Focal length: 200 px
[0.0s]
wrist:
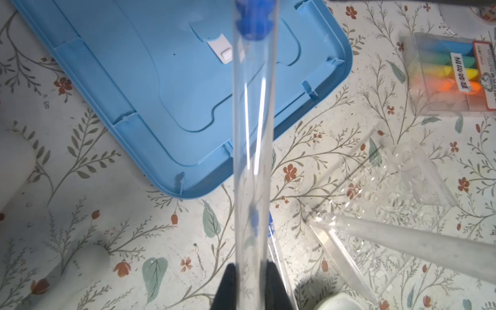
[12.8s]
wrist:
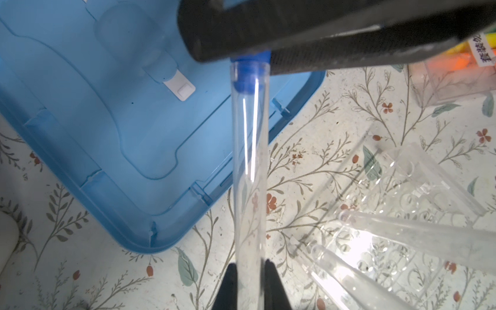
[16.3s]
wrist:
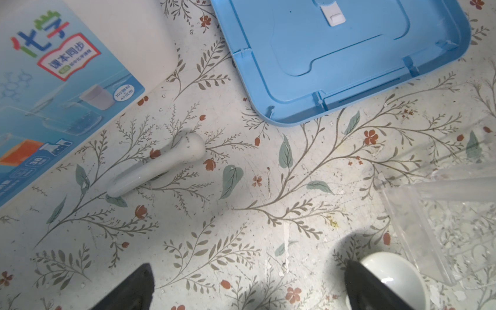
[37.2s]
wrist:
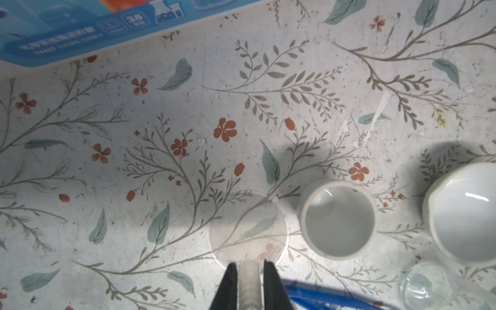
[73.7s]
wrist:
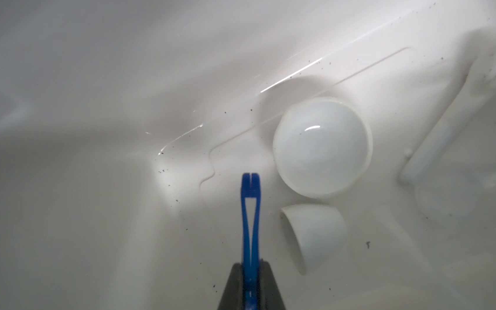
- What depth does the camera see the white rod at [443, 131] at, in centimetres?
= 13.6
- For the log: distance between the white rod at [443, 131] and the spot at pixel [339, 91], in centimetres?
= 7.4
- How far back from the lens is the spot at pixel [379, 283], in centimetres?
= 15.9
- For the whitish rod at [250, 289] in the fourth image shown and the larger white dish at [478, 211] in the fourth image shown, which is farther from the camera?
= larger white dish
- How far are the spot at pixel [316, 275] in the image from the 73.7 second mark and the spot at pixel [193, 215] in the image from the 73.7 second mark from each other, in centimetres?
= 11.8
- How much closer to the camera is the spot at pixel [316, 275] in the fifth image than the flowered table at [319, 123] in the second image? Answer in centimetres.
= 3.1
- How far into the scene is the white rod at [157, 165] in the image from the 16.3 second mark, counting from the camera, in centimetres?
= 18.3
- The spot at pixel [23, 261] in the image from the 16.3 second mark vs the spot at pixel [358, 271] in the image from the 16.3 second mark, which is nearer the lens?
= spot at pixel [358, 271] in the image from the 16.3 second mark
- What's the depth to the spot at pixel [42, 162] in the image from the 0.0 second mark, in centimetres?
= 15.9
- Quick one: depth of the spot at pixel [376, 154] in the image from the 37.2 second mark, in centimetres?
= 14.8
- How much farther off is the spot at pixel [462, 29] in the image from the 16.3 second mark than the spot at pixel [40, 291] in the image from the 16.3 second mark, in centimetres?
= 3.7
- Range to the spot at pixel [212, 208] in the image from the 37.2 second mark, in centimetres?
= 14.9
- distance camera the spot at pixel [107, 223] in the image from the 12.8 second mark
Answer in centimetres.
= 16.2
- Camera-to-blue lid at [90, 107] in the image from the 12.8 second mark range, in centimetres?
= 18.5
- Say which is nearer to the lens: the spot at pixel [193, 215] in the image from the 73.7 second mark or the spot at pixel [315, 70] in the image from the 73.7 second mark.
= spot at pixel [315, 70] in the image from the 73.7 second mark
